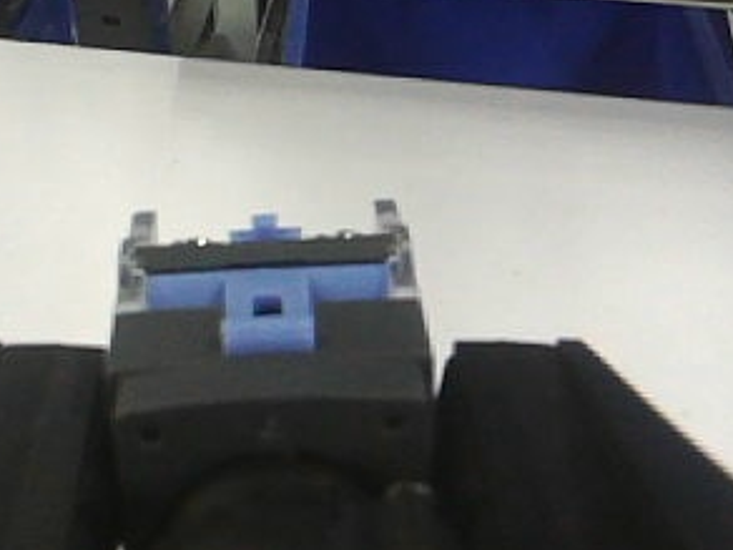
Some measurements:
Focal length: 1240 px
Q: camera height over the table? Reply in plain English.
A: It's 17.4 inches up.
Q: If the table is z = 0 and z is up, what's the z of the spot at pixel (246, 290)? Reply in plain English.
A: Its height is 13.6 inches.
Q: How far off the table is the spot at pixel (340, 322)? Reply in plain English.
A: It's 13.7 inches up.
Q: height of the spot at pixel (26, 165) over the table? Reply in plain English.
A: Its height is 0.0 inches.
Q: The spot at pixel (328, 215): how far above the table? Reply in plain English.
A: Its height is 0.0 inches.
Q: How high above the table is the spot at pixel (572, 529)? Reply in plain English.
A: It's 13.9 inches up.
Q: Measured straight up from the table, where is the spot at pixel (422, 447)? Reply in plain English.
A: Its height is 13.6 inches.
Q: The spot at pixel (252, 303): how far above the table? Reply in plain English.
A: It's 13.6 inches up.
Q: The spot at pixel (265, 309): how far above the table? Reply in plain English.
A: It's 13.6 inches up.
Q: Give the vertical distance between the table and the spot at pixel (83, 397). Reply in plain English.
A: It's 13.7 inches up.
